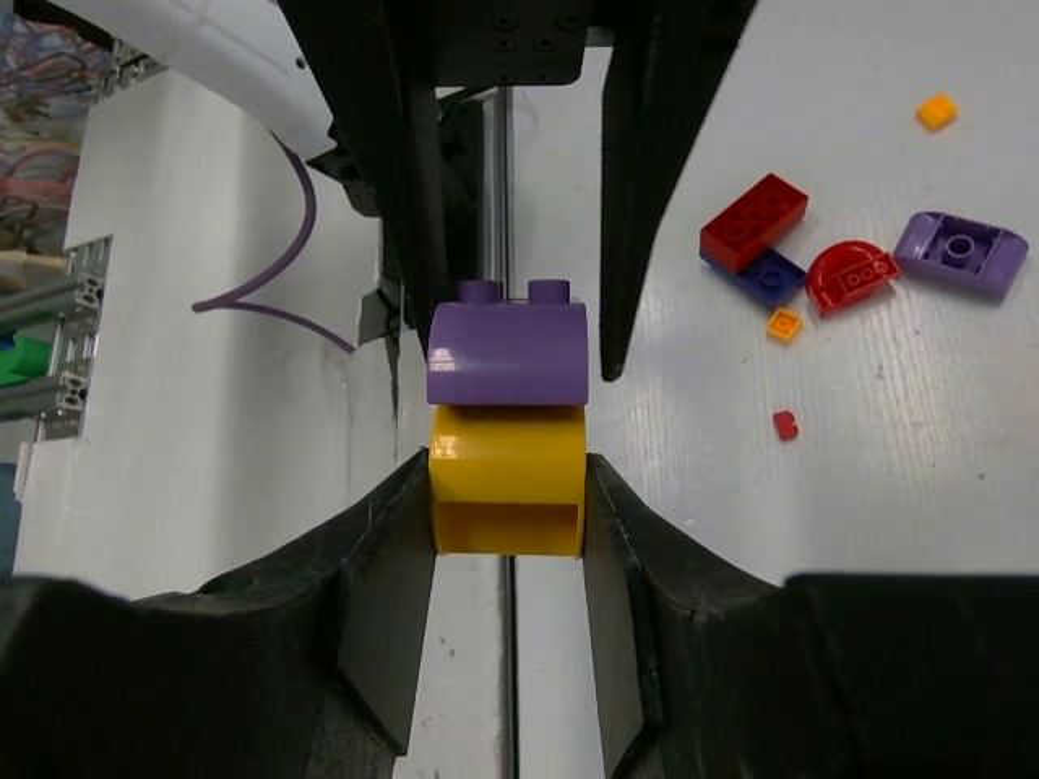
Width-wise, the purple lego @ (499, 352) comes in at 2.1 cm.
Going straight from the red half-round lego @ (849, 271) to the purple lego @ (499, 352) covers 33.0 cm.
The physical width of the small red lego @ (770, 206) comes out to 3.5 cm.
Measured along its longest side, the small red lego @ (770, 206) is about 7.0 cm.
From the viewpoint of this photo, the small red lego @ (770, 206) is 40.1 cm away.
